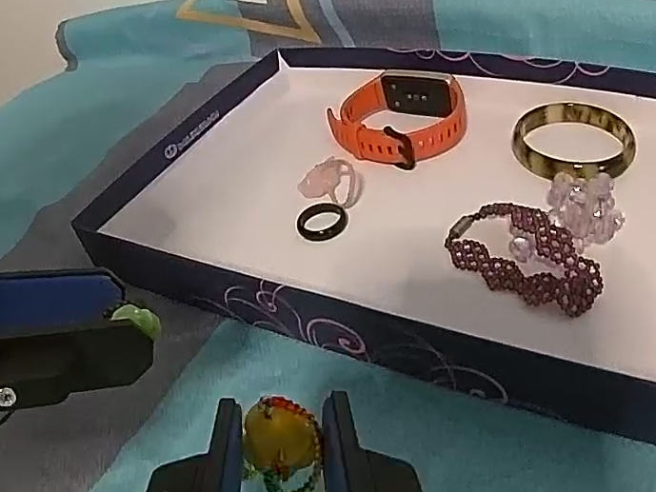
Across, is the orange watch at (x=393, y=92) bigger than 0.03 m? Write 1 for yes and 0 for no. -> 1
